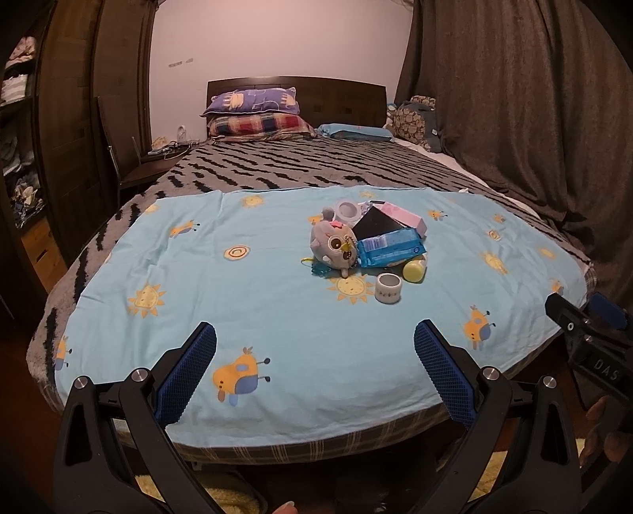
Where in the image do you see a blue wipes packet, and how far from the camera (in centimeters)? Return JSON. Answer: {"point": [391, 246], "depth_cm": 33.0}
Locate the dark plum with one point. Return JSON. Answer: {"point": null}
Where in the image do you see the grey plush toy, and how far from the camera (in centimeters)? Return JSON. Answer: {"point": [334, 245], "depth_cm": 32.4}
